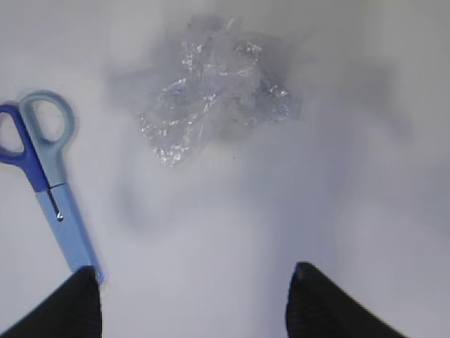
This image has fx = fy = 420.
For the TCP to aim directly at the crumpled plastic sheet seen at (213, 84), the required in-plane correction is 1.5 centimeters to the right and 2.7 centimeters up.
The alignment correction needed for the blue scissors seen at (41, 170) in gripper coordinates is 8.8 centimeters to the left and 2.1 centimeters down.
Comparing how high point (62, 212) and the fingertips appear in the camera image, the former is higher.
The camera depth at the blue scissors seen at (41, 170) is 25.0 centimeters.
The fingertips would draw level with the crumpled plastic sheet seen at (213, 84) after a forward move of 15.0 centimeters.
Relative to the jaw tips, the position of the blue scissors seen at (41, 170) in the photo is higher.
